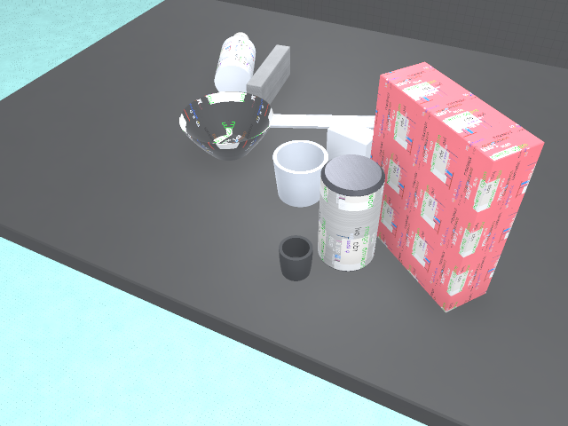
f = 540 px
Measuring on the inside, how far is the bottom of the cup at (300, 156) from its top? 2 in.
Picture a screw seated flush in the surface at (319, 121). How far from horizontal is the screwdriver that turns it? 90 deg.
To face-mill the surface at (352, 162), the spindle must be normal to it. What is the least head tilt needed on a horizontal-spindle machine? 90 deg.
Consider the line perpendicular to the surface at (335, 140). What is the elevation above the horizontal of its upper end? 0 deg.
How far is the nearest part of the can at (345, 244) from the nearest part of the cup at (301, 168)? 2 in.
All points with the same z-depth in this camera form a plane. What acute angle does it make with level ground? 47 deg.
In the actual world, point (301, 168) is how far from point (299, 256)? 6 in.
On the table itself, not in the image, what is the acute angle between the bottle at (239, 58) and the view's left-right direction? 89 deg.
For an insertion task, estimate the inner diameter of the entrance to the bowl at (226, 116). 5 in.
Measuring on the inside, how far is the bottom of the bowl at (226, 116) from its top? 2 in.
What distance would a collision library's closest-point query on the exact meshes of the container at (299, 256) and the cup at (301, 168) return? 3 in.
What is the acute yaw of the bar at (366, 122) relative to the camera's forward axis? 86 deg.
